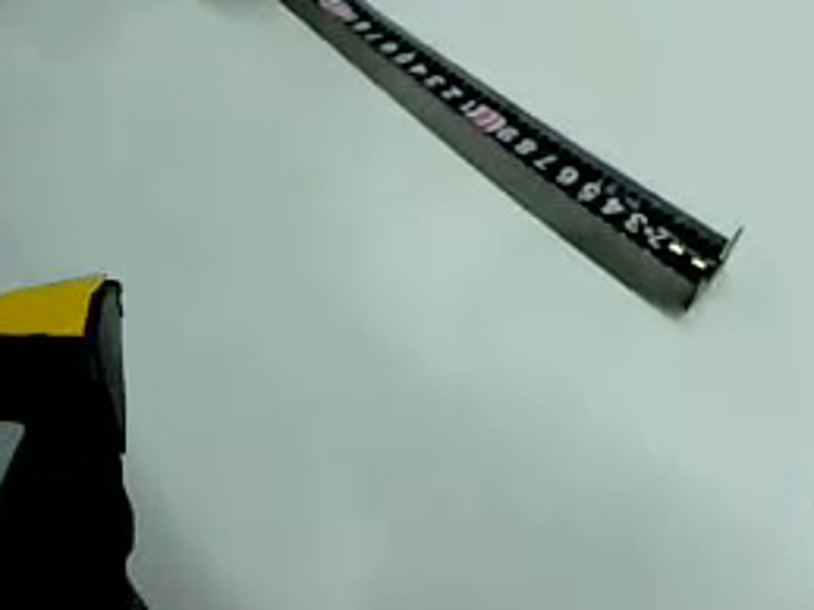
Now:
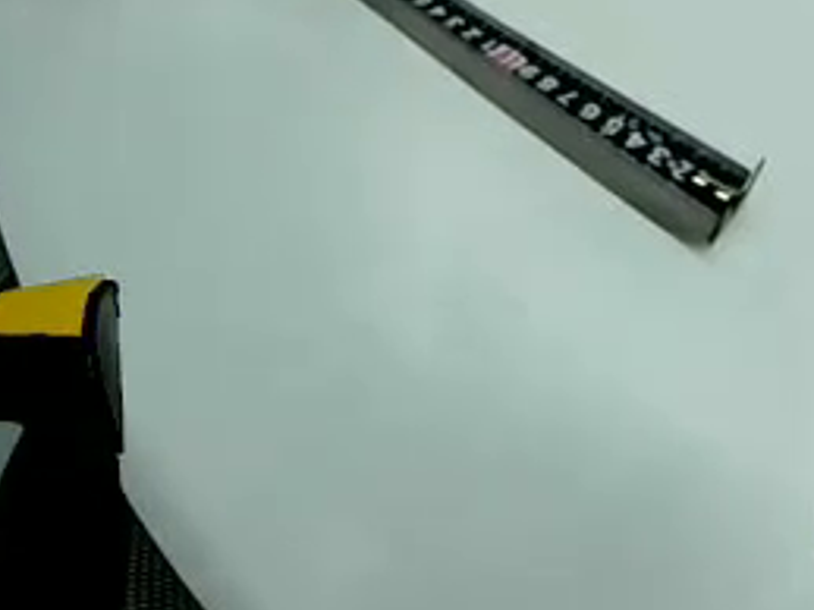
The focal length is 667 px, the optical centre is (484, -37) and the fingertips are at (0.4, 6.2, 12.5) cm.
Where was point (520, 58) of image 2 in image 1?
[499, 119]
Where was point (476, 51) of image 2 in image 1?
[455, 112]
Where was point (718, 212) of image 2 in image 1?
[693, 281]
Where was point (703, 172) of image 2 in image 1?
[679, 240]
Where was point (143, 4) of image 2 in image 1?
[130, 49]
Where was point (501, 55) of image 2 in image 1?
[480, 116]
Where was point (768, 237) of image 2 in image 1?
[746, 304]
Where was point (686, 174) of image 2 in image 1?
[663, 241]
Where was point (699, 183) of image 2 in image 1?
[675, 251]
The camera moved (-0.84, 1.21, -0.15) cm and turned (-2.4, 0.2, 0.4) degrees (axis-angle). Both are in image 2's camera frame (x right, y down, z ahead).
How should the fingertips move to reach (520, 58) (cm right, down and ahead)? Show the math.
In image 1: (499, 119)
Lens distortion: small
Without the rotation = (499, 119) rotated by (2.4, -0.2, -0.4) degrees = (498, 90)
Shift in y = 90 - 58 = 32 px
Pixels from centre = 90 - (-37) = 127 px
Depth = (focal length × move down - pixels from centre × move ahead) / shift = (667 × 1.21 - 127 × (-0.15)) / 32 = (807.07 - (-19.05)) / 32 = 826.12 / 32 = 25.8 cm
Right of the camera = (x - centre x) × depth / focal length = (520 - 484) × 25.8 / 667 = 1.4 cm
Down from the camera = (y - centre y) × depth / focal length = (58 - (-37)) × 25.8 / 667 = 3.7 cm
From the fingertips = (right, down, depth) - fingertips = (1.4, 3.7, 25.8) - (0.4, 6.2, 12.5) = (1.0, -2.5, 13.3) cm
If I closed now, would that point be between the fingertips? no
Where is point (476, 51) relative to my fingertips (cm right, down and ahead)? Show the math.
In image 1: (455, 112)
Lens distortion: small
Without the rotation = (455, 112) rotated by (2.4, -0.2, -0.4) degrees = (454, 83)
Shift in y = 83 - 51 = 32 px
Pixels from centre = 83 - (-37) = 120 px
Depth = (focal length × move down - pixels from centre × move ahead) / shift = (667 × 1.21 - 120 × (-0.15)) / 32 = (807.07 - (-18)) / 32 = 825.07 / 32 = 25.8 cm
Right of the camera = (x - centre x) × depth / focal length = (476 - 484) × 25.8 / 667 = -0.3 cm
Down from the camera = (y - centre y) × depth / focal length = (51 - (-37)) × 25.8 / 667 = 3.4 cm
From the fingertips = (right, down, depth) - fingertips = (-0.3, 3.4, 25.8) - (0.4, 6.2, 12.5) = (-0.7, -2.8, 13.3) cm
If I closed now, would that point be between the fingertips? no
